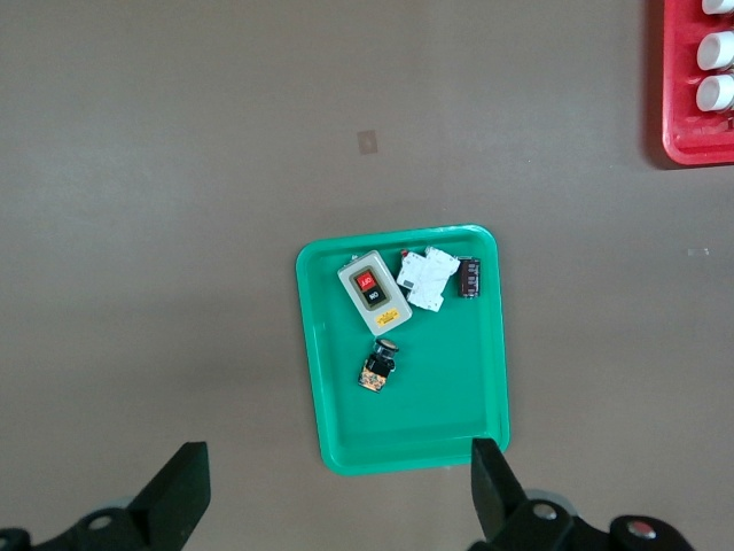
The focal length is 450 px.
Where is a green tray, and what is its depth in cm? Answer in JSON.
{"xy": [444, 395], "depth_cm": 63.2}
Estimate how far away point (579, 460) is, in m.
0.649
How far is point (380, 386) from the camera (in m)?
0.601
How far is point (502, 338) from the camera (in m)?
0.595
